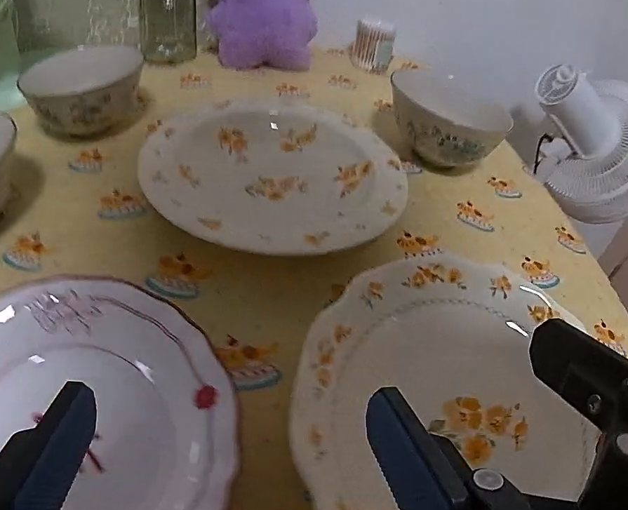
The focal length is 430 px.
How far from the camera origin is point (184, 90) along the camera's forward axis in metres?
0.453

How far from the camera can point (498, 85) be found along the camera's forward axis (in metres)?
0.735

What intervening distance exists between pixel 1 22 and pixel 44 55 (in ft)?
0.324

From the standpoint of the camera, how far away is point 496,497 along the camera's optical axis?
0.070m

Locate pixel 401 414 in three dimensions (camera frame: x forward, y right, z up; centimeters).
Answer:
(9.9, 2.3, -3.8)

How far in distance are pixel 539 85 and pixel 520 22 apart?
13.5 centimetres

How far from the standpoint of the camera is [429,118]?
351mm

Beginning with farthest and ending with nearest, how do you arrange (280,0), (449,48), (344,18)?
(449,48) → (344,18) → (280,0)

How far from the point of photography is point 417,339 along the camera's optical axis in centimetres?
25.2

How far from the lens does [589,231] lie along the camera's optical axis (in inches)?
43.67

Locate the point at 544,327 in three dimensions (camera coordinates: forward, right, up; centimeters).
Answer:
(11.7, 7.1, -2.1)

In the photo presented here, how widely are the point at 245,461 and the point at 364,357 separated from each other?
8.5 cm

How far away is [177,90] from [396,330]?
14.50 inches

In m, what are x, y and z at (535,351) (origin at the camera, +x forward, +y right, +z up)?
(0.119, 0.070, -0.028)

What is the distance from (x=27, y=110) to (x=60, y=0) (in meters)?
0.217

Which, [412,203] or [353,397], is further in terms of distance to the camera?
[412,203]

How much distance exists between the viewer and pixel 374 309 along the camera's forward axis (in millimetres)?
247

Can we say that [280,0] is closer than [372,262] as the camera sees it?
No

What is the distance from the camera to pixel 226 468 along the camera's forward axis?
0.535 feet

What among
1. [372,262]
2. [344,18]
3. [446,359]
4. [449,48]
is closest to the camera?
[446,359]

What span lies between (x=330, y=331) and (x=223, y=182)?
0.171 m

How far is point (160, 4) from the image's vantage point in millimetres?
438
